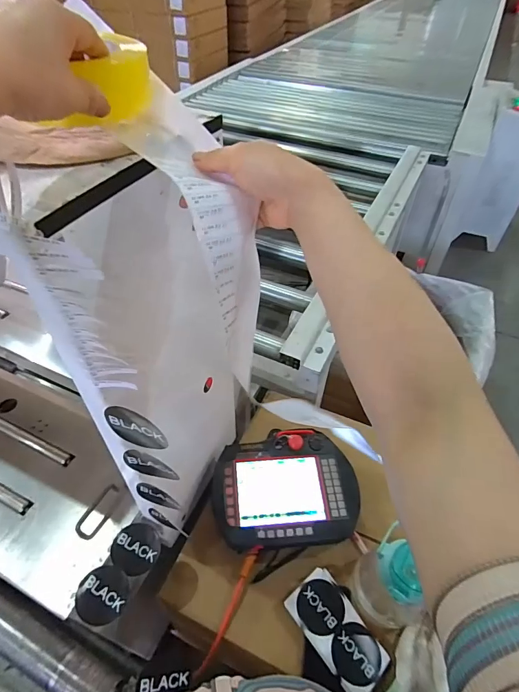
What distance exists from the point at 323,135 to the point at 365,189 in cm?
88.7

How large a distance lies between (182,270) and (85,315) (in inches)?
5.89

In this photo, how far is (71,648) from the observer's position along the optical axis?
534 mm

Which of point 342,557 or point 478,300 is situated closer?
point 342,557

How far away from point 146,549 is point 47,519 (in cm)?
18.1

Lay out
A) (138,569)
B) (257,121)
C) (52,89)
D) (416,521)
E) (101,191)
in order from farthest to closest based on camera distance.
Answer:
(257,121) → (138,569) → (101,191) → (52,89) → (416,521)

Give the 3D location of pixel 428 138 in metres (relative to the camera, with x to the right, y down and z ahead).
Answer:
(0.839, -1.027, 1.970)

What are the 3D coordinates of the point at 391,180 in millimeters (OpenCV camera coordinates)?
(533, -670, 1599)

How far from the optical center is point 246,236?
35.8 cm

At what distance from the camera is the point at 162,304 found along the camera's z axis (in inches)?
17.56

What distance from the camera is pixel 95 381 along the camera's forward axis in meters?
0.380

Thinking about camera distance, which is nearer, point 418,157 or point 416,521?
point 416,521

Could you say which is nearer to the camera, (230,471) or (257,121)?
(230,471)

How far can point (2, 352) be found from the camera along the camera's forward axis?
35.24 inches

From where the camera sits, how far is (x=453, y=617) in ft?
0.592

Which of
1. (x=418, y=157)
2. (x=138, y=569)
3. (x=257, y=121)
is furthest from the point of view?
(x=257, y=121)

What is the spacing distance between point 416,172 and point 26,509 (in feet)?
5.980

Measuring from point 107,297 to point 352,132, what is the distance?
7.464 feet

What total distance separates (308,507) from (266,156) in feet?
2.108

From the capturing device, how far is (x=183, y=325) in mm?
487

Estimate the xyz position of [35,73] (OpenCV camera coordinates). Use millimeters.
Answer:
(-130, -157, 226)

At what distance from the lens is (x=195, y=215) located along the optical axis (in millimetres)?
304

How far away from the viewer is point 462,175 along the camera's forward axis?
6.226ft
